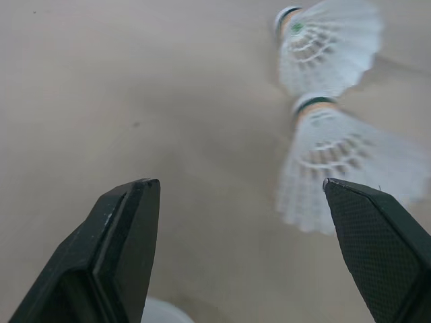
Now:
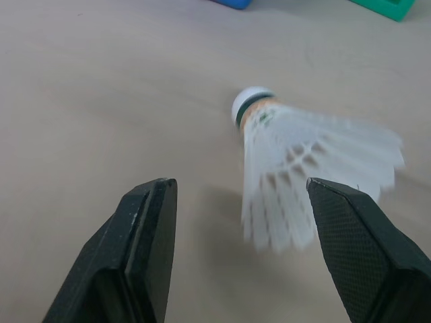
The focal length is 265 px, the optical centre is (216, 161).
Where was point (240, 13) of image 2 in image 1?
out of view
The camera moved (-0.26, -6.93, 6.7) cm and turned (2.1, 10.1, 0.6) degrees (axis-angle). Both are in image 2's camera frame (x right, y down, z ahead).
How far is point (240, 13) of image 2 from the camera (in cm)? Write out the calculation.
Match in image 1: out of view, so can't triangulate
Estimated depth ≈ 23.8 cm
